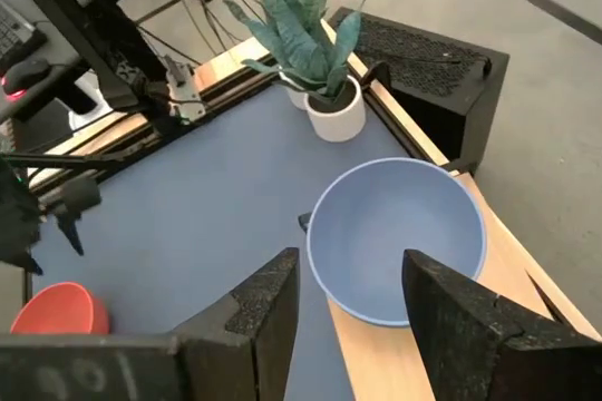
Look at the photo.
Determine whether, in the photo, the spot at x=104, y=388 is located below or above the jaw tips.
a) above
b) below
b
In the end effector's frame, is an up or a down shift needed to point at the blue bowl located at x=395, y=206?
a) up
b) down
b
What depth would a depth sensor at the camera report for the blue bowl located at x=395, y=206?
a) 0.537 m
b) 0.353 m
b
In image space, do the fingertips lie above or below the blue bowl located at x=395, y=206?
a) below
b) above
a
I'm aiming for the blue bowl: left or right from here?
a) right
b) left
a
